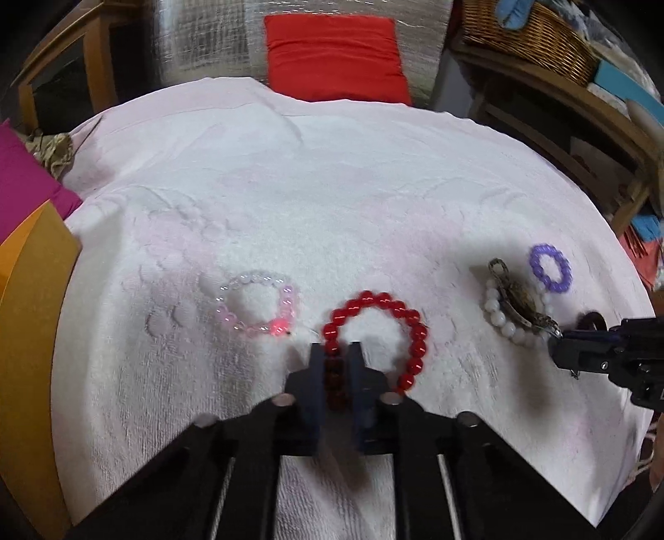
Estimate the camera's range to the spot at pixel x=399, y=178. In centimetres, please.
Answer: About 21.5 centimetres
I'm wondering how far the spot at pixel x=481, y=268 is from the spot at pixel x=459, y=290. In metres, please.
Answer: About 0.031 metres
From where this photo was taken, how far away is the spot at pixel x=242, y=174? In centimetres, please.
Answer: About 21.4 centimetres
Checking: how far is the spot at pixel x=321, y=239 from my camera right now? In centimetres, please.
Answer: About 16.5 centimetres
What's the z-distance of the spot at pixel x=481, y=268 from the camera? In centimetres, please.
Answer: About 15.8 centimetres
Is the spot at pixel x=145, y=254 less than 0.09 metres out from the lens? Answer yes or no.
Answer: No
